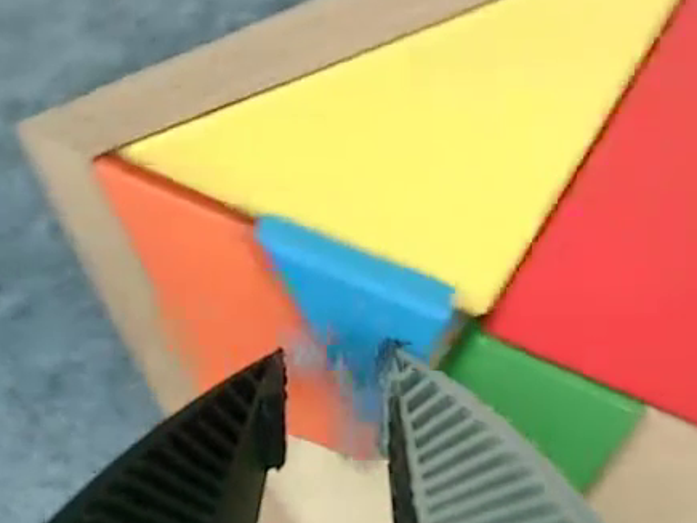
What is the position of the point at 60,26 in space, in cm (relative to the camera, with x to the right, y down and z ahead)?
(-4.4, -3.6, 10.9)

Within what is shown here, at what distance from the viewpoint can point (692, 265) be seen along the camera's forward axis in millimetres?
115

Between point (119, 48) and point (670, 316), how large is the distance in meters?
0.097

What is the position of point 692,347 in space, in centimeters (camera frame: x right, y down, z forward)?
(5.7, 1.4, 12.1)

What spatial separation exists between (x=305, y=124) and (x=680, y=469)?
3.62 inches

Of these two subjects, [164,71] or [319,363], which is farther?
[319,363]

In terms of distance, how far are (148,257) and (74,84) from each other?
2.9 centimetres

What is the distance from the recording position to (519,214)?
0.366 feet

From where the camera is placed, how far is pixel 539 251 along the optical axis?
114 mm

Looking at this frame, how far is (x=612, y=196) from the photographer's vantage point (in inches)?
4.36

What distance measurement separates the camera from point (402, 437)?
0.334 feet

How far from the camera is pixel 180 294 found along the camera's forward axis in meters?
0.120

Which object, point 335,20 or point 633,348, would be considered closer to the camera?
point 335,20

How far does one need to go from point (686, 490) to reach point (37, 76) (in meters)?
0.133

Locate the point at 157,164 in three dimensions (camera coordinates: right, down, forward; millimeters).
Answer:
(-29, -15, 109)

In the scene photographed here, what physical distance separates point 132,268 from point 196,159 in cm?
2.2

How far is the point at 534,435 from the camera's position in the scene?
0.127 m

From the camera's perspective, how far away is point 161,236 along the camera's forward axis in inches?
4.50

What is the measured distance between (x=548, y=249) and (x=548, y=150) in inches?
0.62

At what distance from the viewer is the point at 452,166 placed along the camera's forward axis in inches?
4.28

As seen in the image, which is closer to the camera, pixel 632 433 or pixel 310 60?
pixel 310 60
